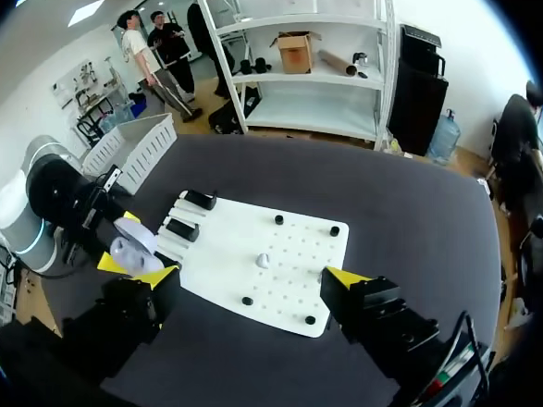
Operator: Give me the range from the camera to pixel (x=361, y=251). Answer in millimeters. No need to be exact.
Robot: 245 mm.
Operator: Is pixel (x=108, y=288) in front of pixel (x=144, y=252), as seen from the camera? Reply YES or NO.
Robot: YES.
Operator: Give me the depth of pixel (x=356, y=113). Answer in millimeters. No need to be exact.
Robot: 1416 mm.
